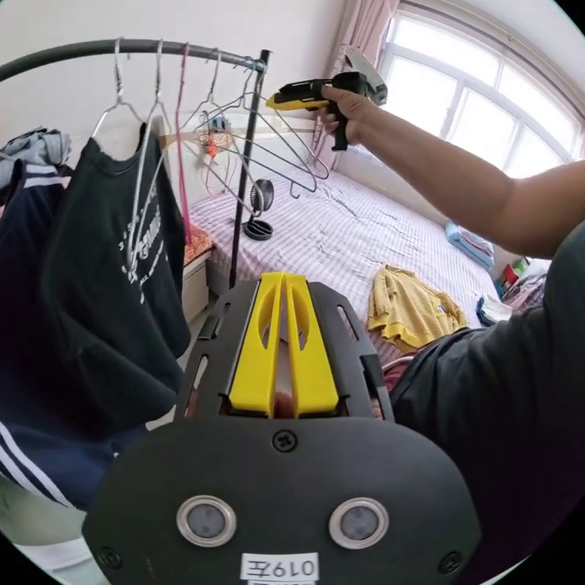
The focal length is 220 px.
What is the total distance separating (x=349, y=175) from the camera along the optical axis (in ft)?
7.197

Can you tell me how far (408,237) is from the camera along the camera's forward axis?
60.19 inches

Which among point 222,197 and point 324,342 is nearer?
point 324,342

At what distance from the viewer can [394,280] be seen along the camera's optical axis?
108.5 cm

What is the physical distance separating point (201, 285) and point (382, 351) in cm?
92.6

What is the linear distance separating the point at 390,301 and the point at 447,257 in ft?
3.301

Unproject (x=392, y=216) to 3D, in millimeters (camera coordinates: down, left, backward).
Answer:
(-650, -896, -1727)

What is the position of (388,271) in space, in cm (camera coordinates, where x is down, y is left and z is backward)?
(-11.3, -54.3, -115.9)

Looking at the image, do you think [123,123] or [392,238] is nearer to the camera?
[123,123]

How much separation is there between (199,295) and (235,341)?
112.8cm

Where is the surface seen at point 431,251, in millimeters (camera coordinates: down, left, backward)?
(-298, -1094, -1477)

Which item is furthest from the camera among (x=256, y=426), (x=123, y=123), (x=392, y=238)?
(x=392, y=238)

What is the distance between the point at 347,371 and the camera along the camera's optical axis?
0.238 feet

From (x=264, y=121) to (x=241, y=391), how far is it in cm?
166.0

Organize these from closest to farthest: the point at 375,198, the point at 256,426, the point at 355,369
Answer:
the point at 256,426
the point at 355,369
the point at 375,198

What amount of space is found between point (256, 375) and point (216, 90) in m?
1.367

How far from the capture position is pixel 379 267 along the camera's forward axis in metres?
1.161

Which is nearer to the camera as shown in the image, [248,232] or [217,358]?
[217,358]

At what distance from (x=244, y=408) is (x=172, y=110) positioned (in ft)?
3.854

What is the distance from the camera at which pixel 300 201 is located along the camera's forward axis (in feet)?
4.787

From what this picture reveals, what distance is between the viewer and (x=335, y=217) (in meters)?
1.433

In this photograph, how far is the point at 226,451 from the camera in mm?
46

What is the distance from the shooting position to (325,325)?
0.089 m
